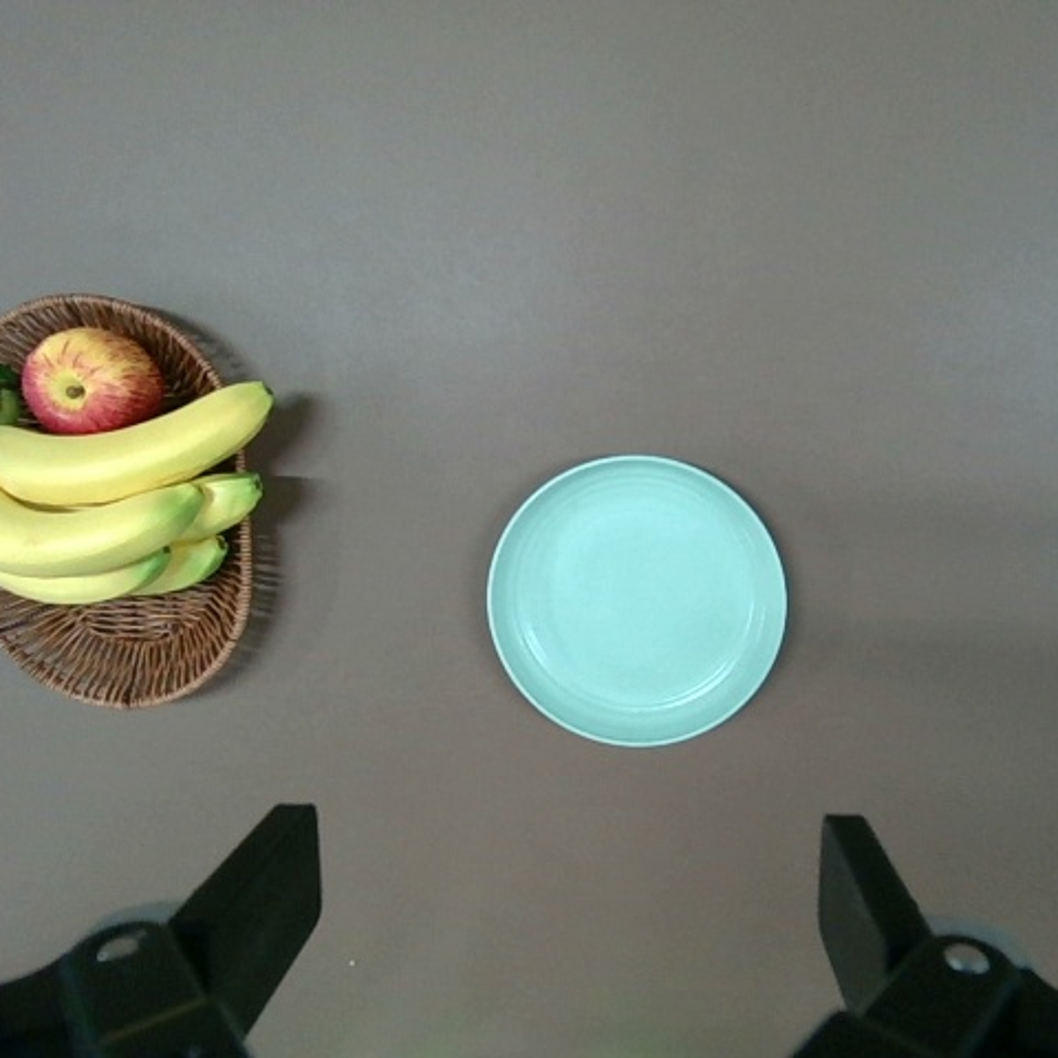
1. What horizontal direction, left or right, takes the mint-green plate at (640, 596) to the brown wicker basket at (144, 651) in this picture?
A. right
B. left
B.
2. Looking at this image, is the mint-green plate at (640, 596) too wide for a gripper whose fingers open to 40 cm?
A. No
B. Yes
A.
